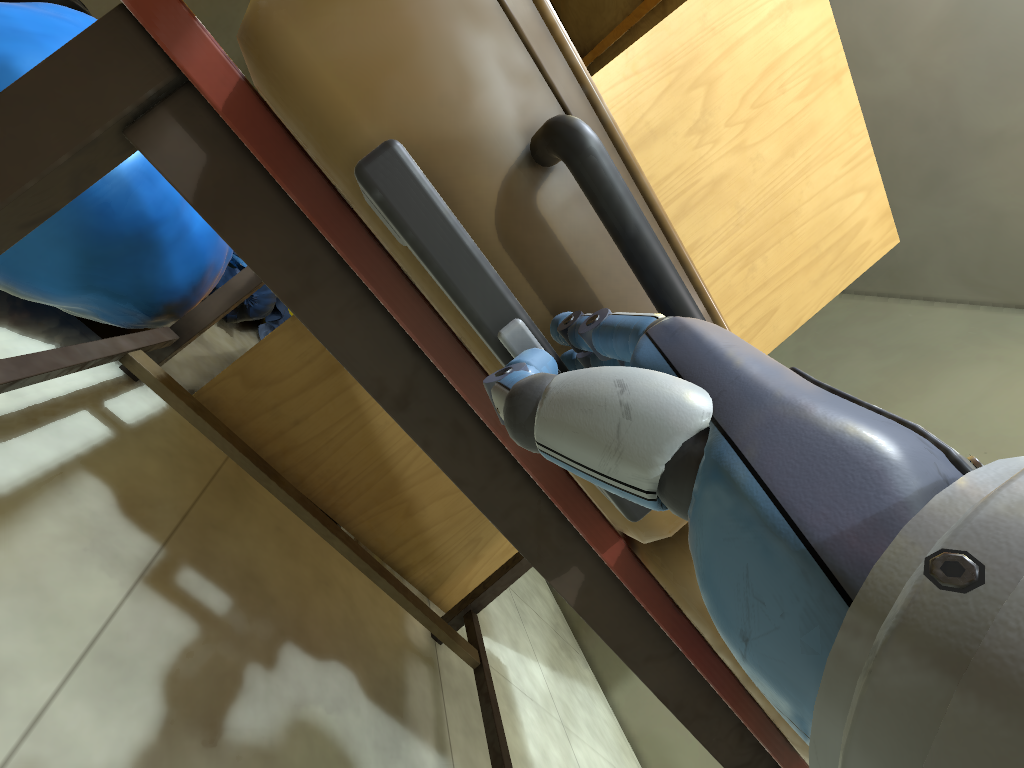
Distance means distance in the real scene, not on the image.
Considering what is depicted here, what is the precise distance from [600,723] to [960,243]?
2698 millimetres

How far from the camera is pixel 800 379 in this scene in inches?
3.17

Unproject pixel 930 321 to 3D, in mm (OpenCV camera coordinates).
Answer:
(2223, -332, 2401)

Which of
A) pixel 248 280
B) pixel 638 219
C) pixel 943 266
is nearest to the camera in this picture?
pixel 638 219

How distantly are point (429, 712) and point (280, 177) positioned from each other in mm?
930

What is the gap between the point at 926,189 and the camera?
2.133 metres

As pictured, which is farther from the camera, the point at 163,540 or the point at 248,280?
the point at 248,280

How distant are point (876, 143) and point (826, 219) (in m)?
1.541

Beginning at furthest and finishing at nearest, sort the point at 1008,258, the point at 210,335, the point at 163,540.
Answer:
the point at 1008,258
the point at 210,335
the point at 163,540

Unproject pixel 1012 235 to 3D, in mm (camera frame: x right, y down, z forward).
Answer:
(2187, -649, 1976)

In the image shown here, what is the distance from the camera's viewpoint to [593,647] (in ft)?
7.083

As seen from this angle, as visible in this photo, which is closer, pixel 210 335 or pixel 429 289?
pixel 429 289

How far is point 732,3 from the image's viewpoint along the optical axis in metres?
0.968

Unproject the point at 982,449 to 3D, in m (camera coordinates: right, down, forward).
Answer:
(1.876, 0.261, 1.802)

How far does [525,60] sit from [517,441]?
16.3 centimetres

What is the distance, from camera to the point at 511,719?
3.554ft

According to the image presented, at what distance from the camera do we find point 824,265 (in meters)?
1.223

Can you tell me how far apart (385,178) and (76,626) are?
58.4 cm

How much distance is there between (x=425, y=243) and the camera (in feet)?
0.475

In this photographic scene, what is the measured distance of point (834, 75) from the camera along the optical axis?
1080mm

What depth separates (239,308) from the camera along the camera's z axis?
1281 mm

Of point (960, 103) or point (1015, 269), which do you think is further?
point (1015, 269)

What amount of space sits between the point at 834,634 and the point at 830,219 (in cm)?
146.7
